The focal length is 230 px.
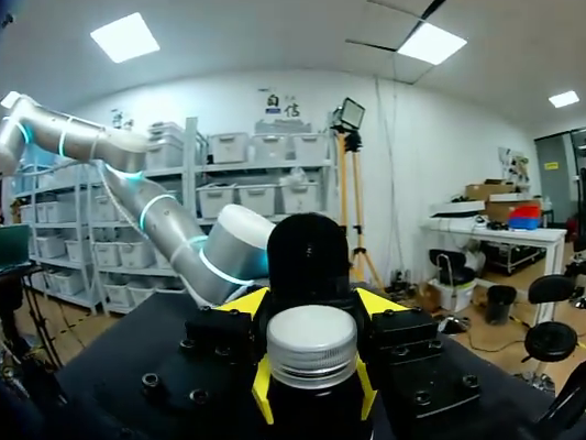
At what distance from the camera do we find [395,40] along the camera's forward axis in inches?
60.64

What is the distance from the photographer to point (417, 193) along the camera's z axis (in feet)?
7.507

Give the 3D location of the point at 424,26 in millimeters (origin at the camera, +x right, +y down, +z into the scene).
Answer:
(1069, -1642, 1200)

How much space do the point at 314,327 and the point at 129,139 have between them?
1.879 ft

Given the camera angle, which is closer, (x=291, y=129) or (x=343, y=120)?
(x=343, y=120)

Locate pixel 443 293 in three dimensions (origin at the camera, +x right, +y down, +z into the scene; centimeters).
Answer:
(124.8, 63.3, 158.1)

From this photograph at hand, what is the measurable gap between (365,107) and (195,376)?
8.677 ft

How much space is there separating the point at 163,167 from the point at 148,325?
1552mm

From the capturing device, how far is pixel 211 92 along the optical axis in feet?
6.977

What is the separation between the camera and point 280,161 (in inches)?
70.45

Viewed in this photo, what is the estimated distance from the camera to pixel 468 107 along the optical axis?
233.1cm

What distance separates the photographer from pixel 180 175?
5.718 ft

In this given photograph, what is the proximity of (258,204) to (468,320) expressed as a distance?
6.348 ft

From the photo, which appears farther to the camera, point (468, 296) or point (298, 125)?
point (298, 125)

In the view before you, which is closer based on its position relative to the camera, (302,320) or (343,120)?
(302,320)

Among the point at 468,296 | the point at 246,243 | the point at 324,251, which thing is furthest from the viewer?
the point at 468,296

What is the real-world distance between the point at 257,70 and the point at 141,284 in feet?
7.993

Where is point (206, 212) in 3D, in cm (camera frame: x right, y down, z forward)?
(-65.5, -5.0, 166.1)

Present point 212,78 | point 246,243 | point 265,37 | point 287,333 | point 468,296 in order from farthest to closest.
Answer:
point 212,78, point 265,37, point 468,296, point 246,243, point 287,333

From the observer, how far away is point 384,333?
0.077 m

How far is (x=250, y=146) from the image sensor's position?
6.008 feet

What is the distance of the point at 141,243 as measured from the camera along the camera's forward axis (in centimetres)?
163.7

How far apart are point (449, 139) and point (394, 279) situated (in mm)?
1888
